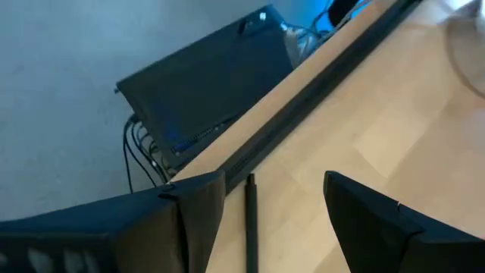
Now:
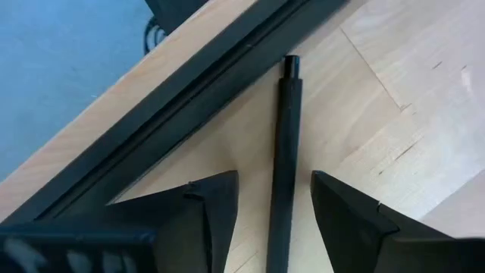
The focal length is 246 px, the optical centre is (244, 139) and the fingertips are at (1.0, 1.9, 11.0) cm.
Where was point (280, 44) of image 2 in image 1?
[245, 170]
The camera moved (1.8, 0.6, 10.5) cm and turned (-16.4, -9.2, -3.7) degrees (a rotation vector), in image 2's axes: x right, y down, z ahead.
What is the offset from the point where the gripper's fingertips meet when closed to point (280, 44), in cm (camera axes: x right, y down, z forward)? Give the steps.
In image 1: (245, 170)
Lens distortion: small
Corrected for the turn = (245, 170) rotated by (16.4, 9.2, 3.7) degrees = (285, 100)
Disparity in y = 100 − 44 = 56 px
Pixels from centre = 100 − 139 = -39 px
Depth = (focal length × move down − pixels from centre × move ahead) ÷ disparity = (246 × 0.6 − (-39) × 10.5) ÷ 56 = (147.6 − (-409.5)) ÷ 56 = 557.1 ÷ 56 = 9.9 cm
Right of the camera = (x − centre x) × depth ÷ focal length = (280 − 244) × 9.9 ÷ 246 = 1.4 cm
Down from the camera = (y − centre y) × depth ÷ focal length = (44 − 139) × 9.9 ÷ 246 = -3.8 cm
From the fingertips = (right, down, depth) − fingertips = (1.4, -3.8, 9.9) − (1.0, 1.9, 11.0) = (0.4, -5.7, -1.1) cm
Is that point where the fingertips would close? no
